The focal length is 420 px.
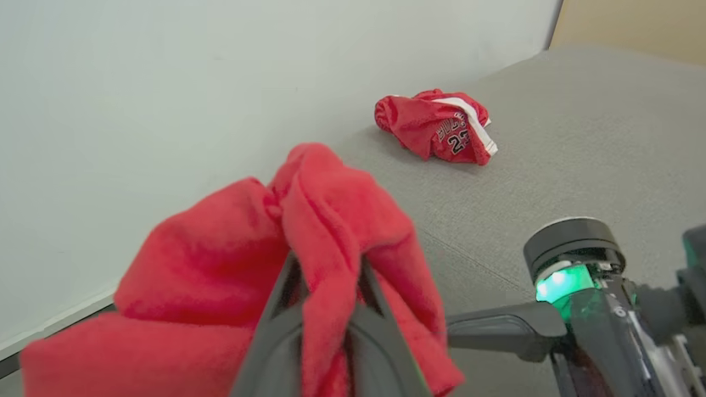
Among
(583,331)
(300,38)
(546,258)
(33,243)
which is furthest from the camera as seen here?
(300,38)

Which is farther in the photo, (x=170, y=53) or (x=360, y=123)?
(x=360, y=123)

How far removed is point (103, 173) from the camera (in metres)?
0.66

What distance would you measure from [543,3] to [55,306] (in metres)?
1.75

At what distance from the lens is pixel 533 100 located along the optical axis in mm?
799

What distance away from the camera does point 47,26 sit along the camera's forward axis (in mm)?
524

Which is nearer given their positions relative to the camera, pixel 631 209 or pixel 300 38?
pixel 631 209

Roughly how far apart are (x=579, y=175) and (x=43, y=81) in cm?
75.9

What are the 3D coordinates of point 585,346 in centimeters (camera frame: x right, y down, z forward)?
(9.3, 5.9, 16.8)

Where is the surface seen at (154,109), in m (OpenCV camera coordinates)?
(-0.335, -0.152, 0.679)

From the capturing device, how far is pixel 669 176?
0.60 metres

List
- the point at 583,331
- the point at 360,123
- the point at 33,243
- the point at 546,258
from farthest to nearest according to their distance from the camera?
the point at 360,123 > the point at 33,243 > the point at 546,258 > the point at 583,331

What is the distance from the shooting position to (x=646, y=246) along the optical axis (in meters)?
0.50

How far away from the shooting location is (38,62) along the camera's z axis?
1.744 ft

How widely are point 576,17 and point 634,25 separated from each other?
180mm

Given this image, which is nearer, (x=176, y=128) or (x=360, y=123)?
(x=176, y=128)

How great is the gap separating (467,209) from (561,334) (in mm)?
378

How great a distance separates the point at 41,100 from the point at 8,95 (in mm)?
39

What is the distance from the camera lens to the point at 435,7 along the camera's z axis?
1120mm

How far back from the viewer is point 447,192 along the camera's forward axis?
57.7 centimetres

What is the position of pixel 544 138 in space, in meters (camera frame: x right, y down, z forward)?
(0.296, -0.092, 0.674)

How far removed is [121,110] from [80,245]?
0.25m

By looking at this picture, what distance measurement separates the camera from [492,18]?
4.432 ft
